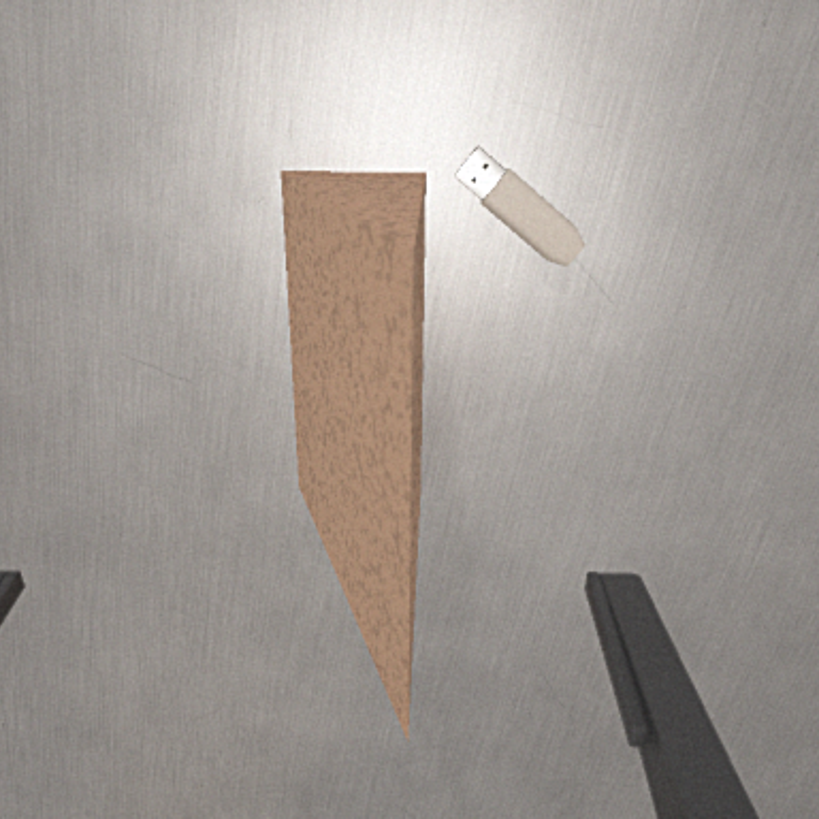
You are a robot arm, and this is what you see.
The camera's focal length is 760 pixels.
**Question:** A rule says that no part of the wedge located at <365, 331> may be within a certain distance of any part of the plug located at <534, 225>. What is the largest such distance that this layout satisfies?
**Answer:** 9 millimetres

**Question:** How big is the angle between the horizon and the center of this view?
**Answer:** 66°

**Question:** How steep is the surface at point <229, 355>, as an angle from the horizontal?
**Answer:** 0°

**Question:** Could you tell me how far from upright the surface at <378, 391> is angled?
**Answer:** 21°

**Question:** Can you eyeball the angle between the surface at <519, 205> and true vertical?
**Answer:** 89°

